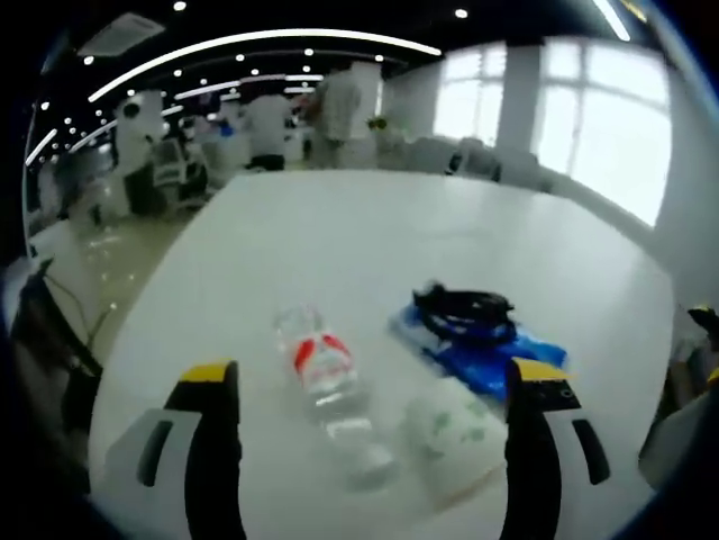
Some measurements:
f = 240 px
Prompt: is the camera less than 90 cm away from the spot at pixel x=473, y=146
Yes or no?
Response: No.

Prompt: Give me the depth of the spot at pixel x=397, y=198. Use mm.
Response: 662 mm or so.

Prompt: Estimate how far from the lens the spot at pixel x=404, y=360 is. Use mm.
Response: 231 mm or so.

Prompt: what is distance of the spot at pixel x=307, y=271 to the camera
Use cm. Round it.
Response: It's about 34 cm away.

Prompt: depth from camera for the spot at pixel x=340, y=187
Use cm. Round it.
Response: About 71 cm from the camera.

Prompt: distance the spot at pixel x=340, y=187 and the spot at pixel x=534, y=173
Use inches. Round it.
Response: Around 58 in.

